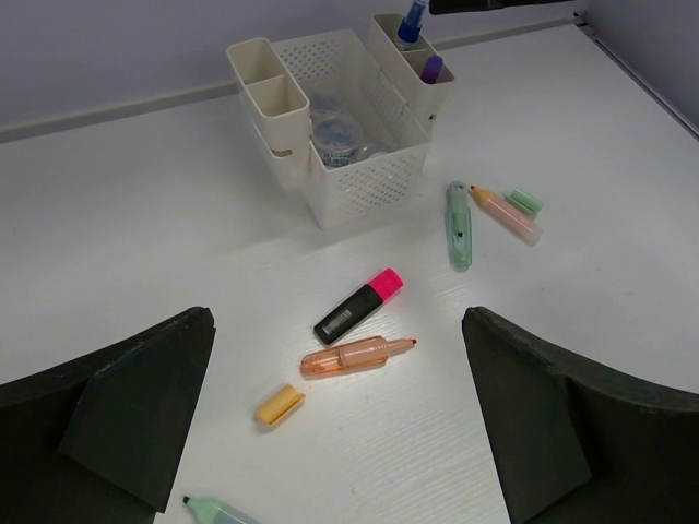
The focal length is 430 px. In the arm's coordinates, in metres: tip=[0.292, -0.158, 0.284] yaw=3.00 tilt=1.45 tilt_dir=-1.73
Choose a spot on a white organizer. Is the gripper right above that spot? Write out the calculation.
White organizer: pixel (357, 190)
Spot straight below the gripper: (316, 446)
Gap right in the picture ≈ 0.032 m
Gap up in the picture ≈ 0.241 m
Picture right, in the arm's axes = (cos(yaw), sin(yaw)) = (cos(3.00), sin(3.00)) = (-0.990, 0.141)
Picture up, in the arm's axes = (-sin(yaw), cos(yaw)) = (-0.141, -0.990)
Move = gap right × picture right + gap up × picture up = 0.032 × (-0.990, 0.141) + 0.241 × (-0.141, -0.990) = (-0.066, -0.234) m
Goal = tip + move = (0.292, -0.158) + (-0.066, -0.234) = (0.226, -0.392) m
Distance to move = √((-0.066)² + (-0.234)²) = 0.243 m
Lined up (within 0.02 m)? 0.243 ≥ 0.02, so no
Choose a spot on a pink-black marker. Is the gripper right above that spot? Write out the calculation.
Pink-black marker: pixel (387, 283)
Spot straight below the gripper: (316, 446)
Gap right in the picture ≈ 0.067 m
Gap up in the picture ≈ 0.158 m
Picture right, in the arm's axes = (cos(yaw), sin(yaw)) = (cos(3.00), sin(3.00)) = (-0.990, 0.141)
Picture up, in the arm's axes = (-sin(yaw), cos(yaw)) = (-0.141, -0.990)
Move = gap right × picture right + gap up × picture up = 0.067 × (-0.990, 0.141) + 0.158 × (-0.141, -0.990) = (-0.089, -0.147) m
Goal = tip + move = (0.292, -0.158) + (-0.089, -0.147) = (0.203, -0.305) m
Distance to move = √((-0.089)² + (-0.147)²) = 0.172 m
Lined up (within 0.02 m)? 0.172 ≥ 0.02, so no
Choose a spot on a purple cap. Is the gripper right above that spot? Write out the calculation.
Purple cap: pixel (433, 68)
Spot straight below the gripper: (316, 446)
Gap right in the picture ≈ 0.103 m
Gap up in the picture ≈ 0.344 m
Picture right, in the arm's axes = (cos(yaw), sin(yaw)) = (cos(3.00), sin(3.00)) = (-0.990, 0.141)
Picture up, in the arm's axes = (-sin(yaw), cos(yaw)) = (-0.141, -0.990)
Move = gap right × picture right + gap up × picture up = 0.103 × (-0.990, 0.141) + 0.344 × (-0.141, -0.990) = (-0.150, -0.326) m
Goal = tip + move = (0.292, -0.158) + (-0.150, -0.326) = (0.142, -0.484) m
Distance to move = √((-0.150)² + (-0.326)²) = 0.359 m
Lined up (within 0.02 m)? 0.359 ≥ 0.02, so no
